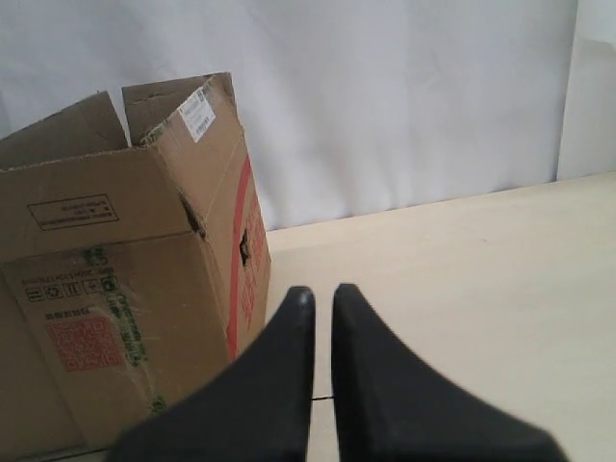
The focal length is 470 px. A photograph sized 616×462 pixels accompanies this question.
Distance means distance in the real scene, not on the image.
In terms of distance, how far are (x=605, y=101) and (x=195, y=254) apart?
674 millimetres

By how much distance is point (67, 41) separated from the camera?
626 mm

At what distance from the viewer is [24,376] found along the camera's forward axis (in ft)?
1.22

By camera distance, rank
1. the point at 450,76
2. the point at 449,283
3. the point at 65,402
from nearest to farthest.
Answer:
1. the point at 65,402
2. the point at 449,283
3. the point at 450,76

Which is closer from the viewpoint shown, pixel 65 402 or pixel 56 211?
pixel 56 211

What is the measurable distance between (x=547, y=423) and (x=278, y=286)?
33.2 centimetres

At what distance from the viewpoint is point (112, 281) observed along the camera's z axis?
336mm

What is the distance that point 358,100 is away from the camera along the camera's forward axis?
68.3 centimetres

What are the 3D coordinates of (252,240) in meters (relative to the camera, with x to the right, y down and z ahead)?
(-0.062, 0.032, 0.537)

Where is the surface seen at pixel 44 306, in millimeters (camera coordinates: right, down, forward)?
(-188, 68, 343)

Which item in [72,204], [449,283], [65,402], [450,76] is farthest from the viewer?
[450,76]

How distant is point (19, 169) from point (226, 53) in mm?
413

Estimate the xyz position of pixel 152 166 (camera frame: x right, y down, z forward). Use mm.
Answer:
(-94, -28, 291)

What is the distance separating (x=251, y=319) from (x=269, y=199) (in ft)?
1.00

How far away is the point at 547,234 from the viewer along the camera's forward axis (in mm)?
621

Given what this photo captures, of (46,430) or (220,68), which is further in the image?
(220,68)

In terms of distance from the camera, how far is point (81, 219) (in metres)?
0.31

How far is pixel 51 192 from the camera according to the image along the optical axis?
11.55 inches

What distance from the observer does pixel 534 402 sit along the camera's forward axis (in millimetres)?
381

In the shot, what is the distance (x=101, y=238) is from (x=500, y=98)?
1.957 feet

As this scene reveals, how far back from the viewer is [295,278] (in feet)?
2.02

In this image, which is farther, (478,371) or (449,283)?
(449,283)

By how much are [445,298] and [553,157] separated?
1.216 feet
